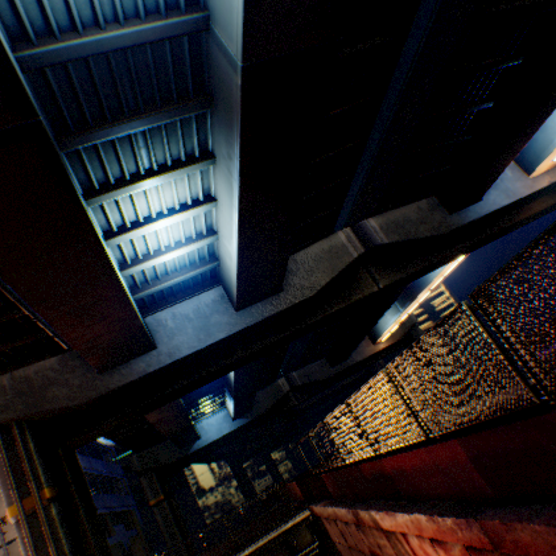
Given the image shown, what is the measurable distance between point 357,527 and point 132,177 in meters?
10.7

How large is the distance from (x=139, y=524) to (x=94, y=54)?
41.1m

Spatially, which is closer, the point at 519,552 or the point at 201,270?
the point at 519,552

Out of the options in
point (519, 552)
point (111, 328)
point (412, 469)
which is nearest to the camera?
point (519, 552)

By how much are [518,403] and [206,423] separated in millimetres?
38321

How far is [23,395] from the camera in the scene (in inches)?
568

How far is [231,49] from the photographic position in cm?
759

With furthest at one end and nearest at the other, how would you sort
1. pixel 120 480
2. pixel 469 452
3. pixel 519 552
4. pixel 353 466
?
pixel 120 480 → pixel 353 466 → pixel 469 452 → pixel 519 552

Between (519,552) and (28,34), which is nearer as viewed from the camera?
(519,552)

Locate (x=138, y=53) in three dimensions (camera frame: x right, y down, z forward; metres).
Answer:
(-2.60, -4.14, 8.17)

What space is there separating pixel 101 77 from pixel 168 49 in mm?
1360

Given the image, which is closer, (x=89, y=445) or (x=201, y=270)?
(x=201, y=270)

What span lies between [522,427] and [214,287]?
45.3ft

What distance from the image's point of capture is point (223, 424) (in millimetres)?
39296

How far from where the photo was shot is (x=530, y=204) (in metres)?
22.9

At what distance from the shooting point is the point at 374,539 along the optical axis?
32.5ft

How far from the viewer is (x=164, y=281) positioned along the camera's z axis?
1497cm

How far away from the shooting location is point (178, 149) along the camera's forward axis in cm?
1061

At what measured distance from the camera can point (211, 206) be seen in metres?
12.5

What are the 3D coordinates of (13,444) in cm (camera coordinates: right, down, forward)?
(-894, 568, 1413)

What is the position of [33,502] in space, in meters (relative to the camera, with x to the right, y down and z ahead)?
(-7.91, 7.31, 13.38)

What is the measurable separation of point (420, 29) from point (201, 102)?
8248mm

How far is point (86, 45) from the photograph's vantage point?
23.7 feet
